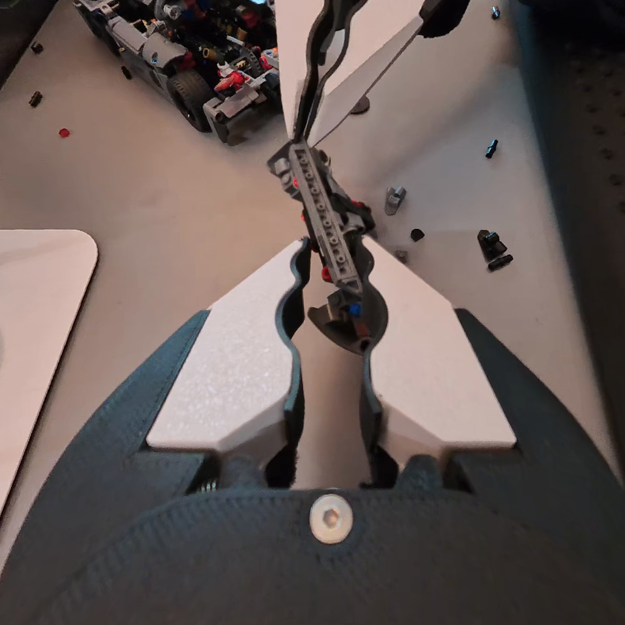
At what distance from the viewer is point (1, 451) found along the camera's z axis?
8.93 inches

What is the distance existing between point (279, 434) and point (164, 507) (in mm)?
25

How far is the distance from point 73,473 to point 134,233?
24.7 centimetres

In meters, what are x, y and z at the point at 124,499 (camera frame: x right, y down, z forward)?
(-0.029, 0.029, 0.061)

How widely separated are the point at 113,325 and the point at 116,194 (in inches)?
4.57

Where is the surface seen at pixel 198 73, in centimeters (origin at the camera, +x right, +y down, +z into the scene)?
(-9.1, -19.2, 26.5)

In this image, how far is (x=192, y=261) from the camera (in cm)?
25.7

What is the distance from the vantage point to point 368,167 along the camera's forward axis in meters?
0.26

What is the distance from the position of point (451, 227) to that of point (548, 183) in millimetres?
82

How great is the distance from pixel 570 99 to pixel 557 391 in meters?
0.21

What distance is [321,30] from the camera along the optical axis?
0.13 m

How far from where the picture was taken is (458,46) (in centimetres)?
29.7

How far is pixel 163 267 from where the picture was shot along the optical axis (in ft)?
0.85

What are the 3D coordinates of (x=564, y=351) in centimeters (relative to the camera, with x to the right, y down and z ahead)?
(14.9, 2.1, 20.2)

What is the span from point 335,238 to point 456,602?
10.5 centimetres

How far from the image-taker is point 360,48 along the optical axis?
0.12m

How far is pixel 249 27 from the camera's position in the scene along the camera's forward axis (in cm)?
28.7

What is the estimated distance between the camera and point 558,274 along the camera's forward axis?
0.22 meters
